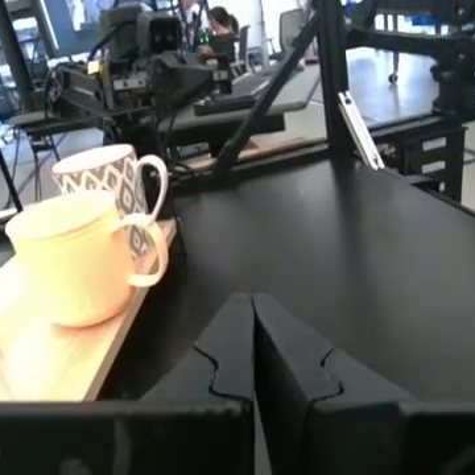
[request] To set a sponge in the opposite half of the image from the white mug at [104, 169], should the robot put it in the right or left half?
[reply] right
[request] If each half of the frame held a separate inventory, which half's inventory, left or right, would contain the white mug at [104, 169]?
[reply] left
